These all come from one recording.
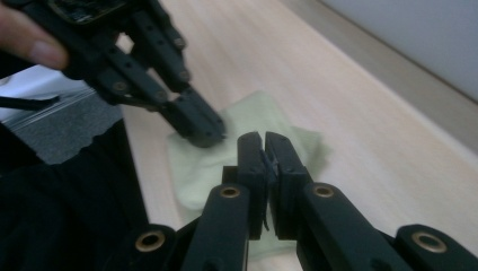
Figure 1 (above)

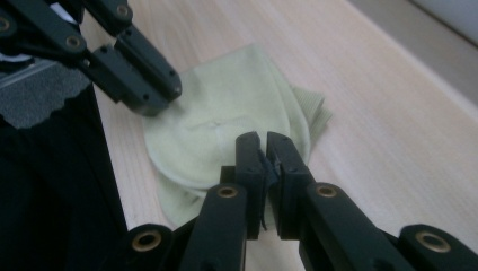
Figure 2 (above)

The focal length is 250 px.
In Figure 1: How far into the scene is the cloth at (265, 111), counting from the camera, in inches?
roughly 7.5 in

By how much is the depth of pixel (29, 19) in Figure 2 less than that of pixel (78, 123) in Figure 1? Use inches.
40.8 in

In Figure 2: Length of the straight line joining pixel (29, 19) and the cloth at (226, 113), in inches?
roughly 3.5 in

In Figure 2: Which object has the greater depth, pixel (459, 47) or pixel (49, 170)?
pixel (49, 170)

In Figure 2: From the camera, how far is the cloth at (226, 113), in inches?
roughly 5.0 in

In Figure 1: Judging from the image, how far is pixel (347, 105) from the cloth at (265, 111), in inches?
roughly 2.4 in

